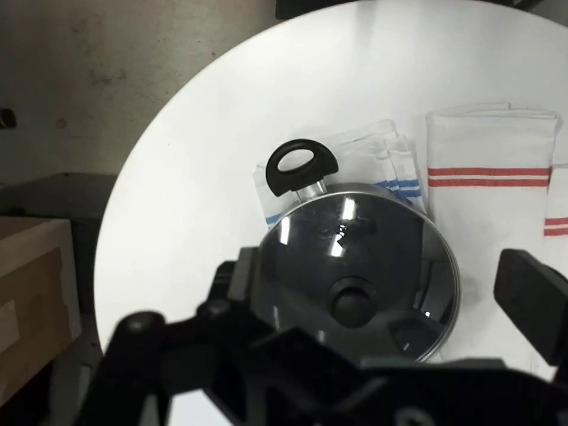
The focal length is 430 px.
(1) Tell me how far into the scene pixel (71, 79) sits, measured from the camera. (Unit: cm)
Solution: 140.8 cm
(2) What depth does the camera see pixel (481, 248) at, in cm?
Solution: 58.5 cm
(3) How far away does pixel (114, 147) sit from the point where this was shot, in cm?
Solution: 143.0 cm
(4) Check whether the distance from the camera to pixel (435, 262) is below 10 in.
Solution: no
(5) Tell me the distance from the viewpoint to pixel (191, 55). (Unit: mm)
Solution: 1332 mm
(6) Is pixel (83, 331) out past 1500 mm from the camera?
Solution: no
